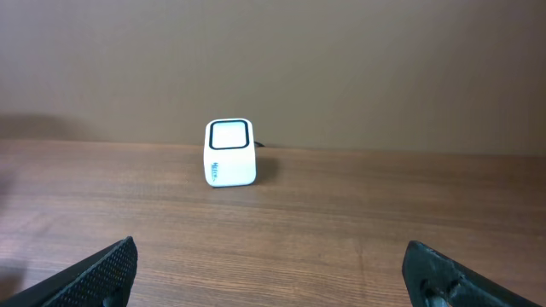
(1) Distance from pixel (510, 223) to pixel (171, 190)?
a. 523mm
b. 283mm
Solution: a. 523mm
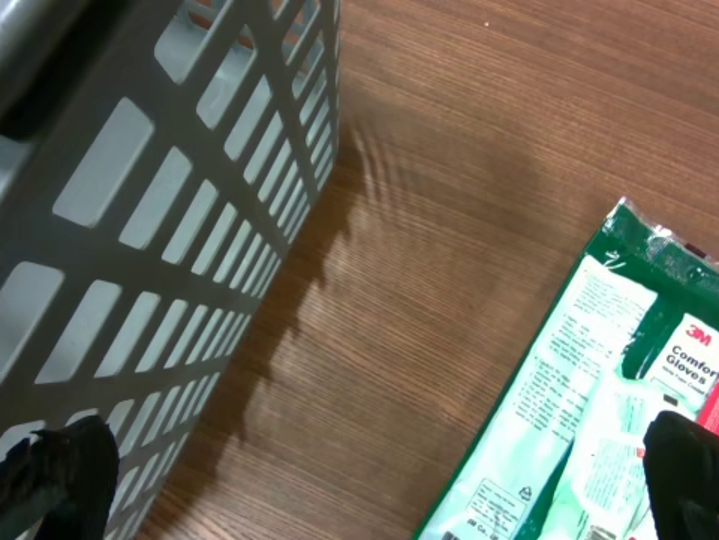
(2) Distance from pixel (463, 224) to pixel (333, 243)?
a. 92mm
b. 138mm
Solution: a. 92mm
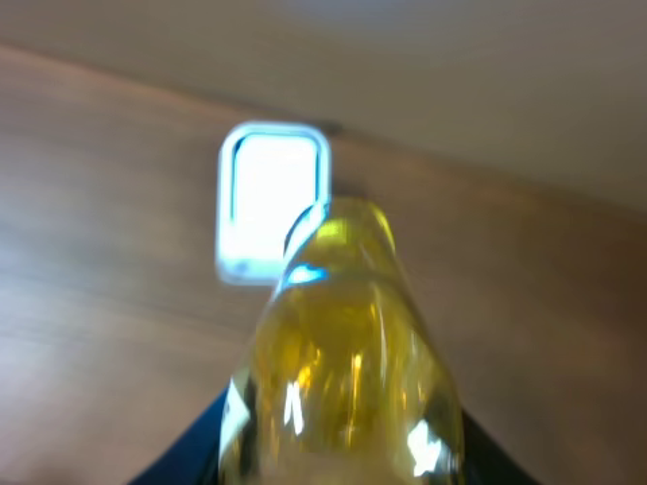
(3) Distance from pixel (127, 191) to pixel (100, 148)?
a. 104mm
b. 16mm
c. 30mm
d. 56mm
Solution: d. 56mm
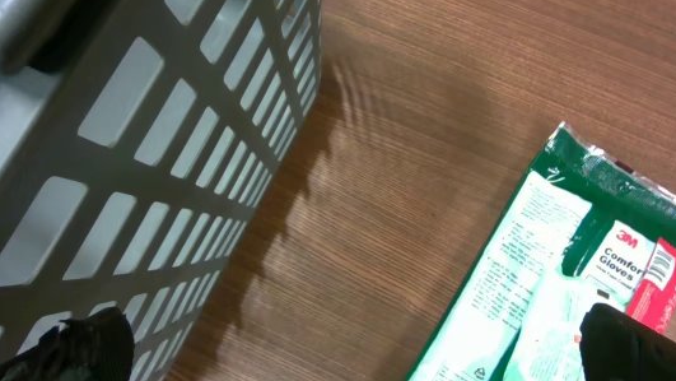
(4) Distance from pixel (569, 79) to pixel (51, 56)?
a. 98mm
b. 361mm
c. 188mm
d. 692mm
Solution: b. 361mm
